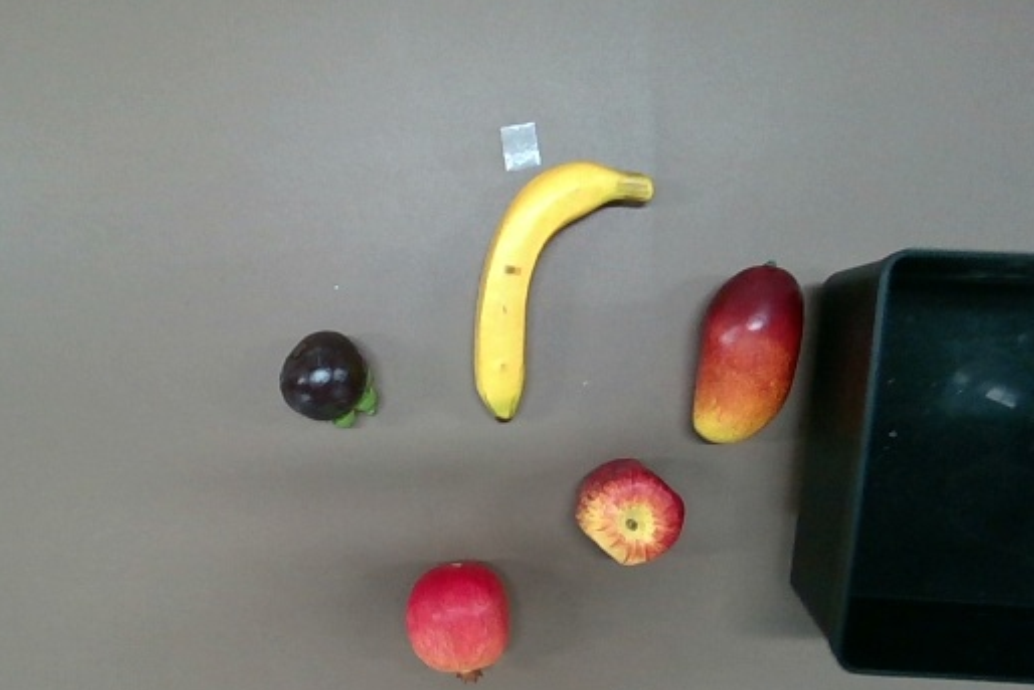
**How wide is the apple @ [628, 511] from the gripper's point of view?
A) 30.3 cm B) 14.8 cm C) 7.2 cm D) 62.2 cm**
C)

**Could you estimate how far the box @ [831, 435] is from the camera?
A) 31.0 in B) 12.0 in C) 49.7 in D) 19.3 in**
D)

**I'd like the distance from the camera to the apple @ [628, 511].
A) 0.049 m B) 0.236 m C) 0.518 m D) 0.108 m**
C)

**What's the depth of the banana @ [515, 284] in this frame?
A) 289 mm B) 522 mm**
B)

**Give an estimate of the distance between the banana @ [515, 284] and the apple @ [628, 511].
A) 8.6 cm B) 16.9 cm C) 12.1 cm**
B)

